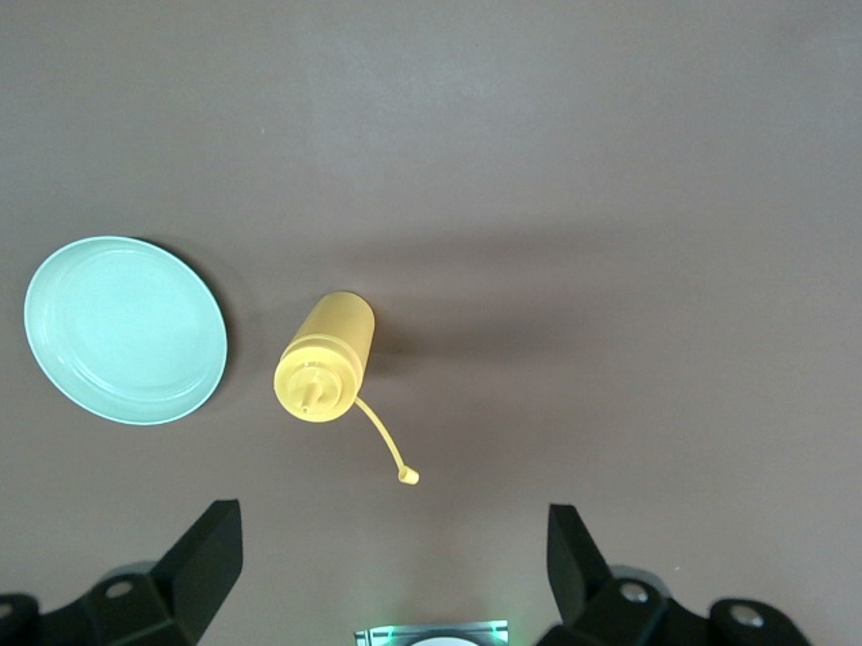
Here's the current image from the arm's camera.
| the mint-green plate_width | 19.8 cm |
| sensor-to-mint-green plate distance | 53.5 cm |
